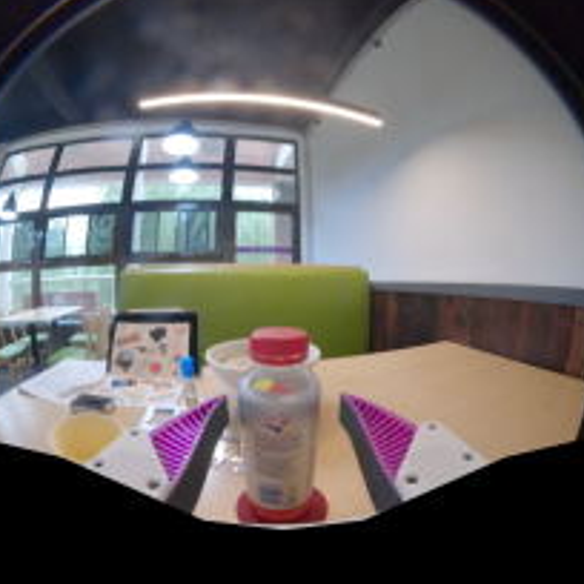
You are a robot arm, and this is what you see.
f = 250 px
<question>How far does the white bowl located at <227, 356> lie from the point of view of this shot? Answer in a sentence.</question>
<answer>Looking through the camera, the white bowl located at <227, 356> is about 0.49 m away.</answer>
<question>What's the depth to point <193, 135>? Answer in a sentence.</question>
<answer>The z-distance from the camera to point <193, 135> is 1.68 m.</answer>
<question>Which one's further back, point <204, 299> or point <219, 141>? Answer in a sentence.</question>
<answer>Ranking point <204, 299> and point <219, 141> by depth, the farther comes out as point <219, 141>.</answer>
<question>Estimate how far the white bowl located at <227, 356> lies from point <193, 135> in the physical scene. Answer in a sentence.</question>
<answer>Point <193, 135> and the white bowl located at <227, 356> are 2.00 m apart.</answer>
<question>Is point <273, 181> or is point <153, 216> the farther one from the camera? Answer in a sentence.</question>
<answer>Comparing point <153, 216> and point <273, 181>, the more distant object is point <273, 181>.</answer>
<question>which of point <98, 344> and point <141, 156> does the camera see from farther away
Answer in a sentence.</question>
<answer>In terms of distance to the camera, between point <98, 344> and point <141, 156> the larger belongs to point <141, 156>.</answer>
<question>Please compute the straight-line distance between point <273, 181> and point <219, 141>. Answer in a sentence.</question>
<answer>The distance of point <273, 181> from point <219, 141> is about 1.01 m.</answer>
